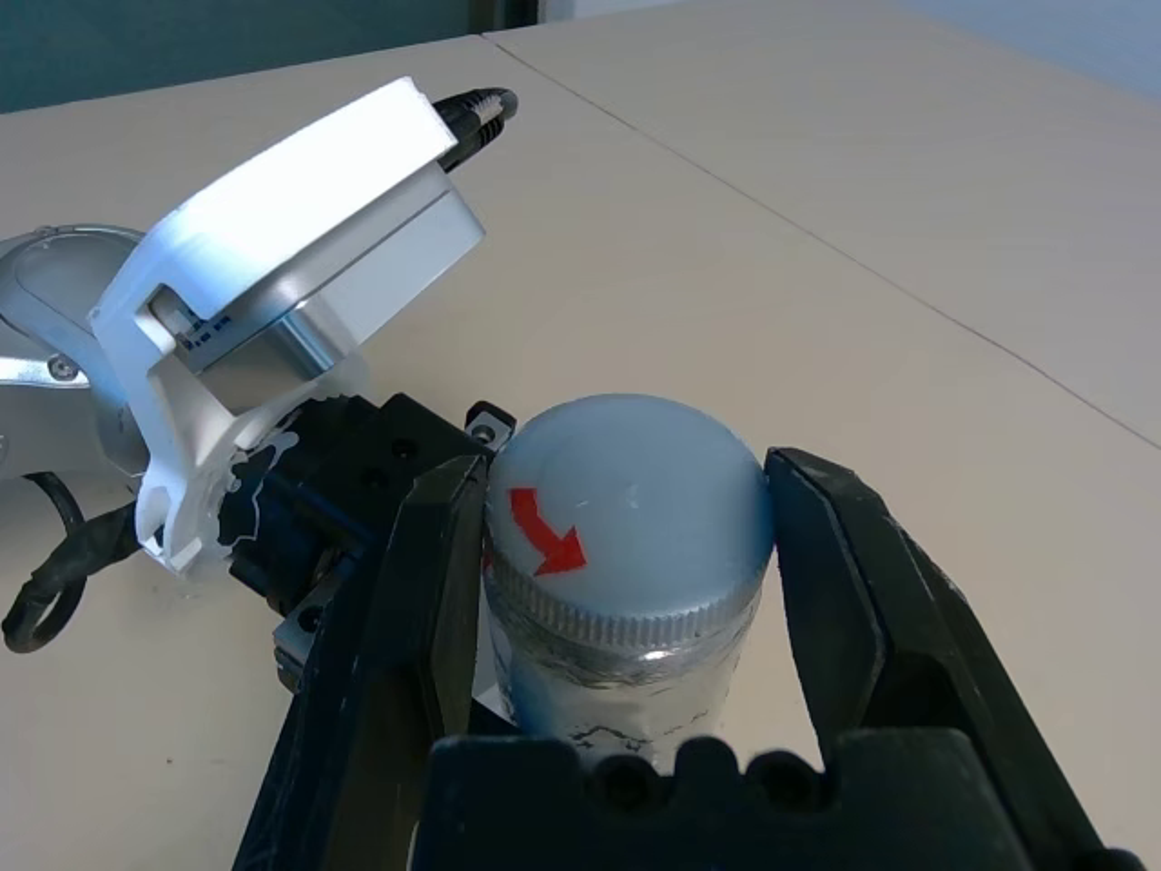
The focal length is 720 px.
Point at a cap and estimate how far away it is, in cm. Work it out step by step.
Pixel: (630, 512)
Edges: (488, 521), (771, 521)
Apparent size = 771 − 488 = 283 px
Real size ≈ 4.9 cm
Depth = focal length × real size ÷ apparent size = 720 × 4.9 ÷ 283 = 12.5 cm
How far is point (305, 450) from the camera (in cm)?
17.7
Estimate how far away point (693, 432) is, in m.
0.13
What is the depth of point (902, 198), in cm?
58.0
